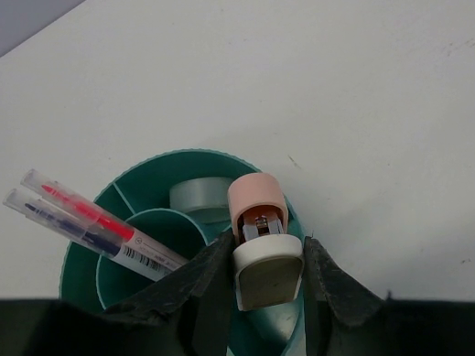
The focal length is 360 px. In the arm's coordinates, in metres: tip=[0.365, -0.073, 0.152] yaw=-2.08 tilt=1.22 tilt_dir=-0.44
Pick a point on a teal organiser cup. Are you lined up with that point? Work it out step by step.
Teal organiser cup: at (162, 221)
Where the gripper would land if lowered straight down: (269, 246)
Offset right in the image ≈ -0.076 m
Offset up in the image ≈ 0.027 m
Image right, in the arm's axes = (cos(yaw), sin(yaw)) = (cos(-2.08), sin(-2.08)) = (-0.487, -0.873)
Image up, in the arm's axes = (-sin(yaw), cos(yaw)) = (0.873, -0.487)
Move = offset right × image right + offset up × image up = -0.076 × (-0.487, -0.873) + 0.027 × (0.873, -0.487) = (0.061, 0.053) m
Goal = tip + move = (0.365, -0.073) + (0.061, 0.053) = (0.426, -0.020) m
Distance to move = √(0.061² + 0.053²) = 0.081 m
Lined up (within 0.02 m)? 0.081 ≥ 0.02, so no
